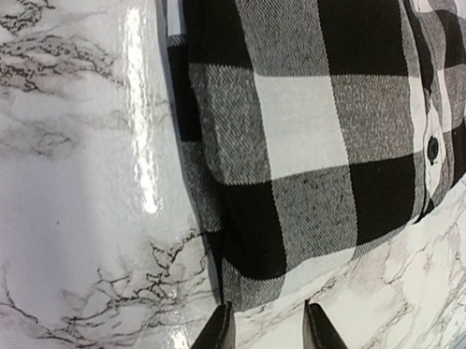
Q1. What is the lateral distance, with direction, from the gripper tips to the shirt at x=323, y=39 (meters)?
A1. Right by 0.02 m.

Q2. Determine the vertical component, in the gripper camera image, of the shirt at x=323, y=39's offset from the gripper's pointing line. Answer in meters.
A2. Up by 0.08 m.

Q3. Given the gripper's current pointing direction, how far ahead of the fingertips is the shirt at x=323, y=39 (meters)?
A3. 0.07 m.

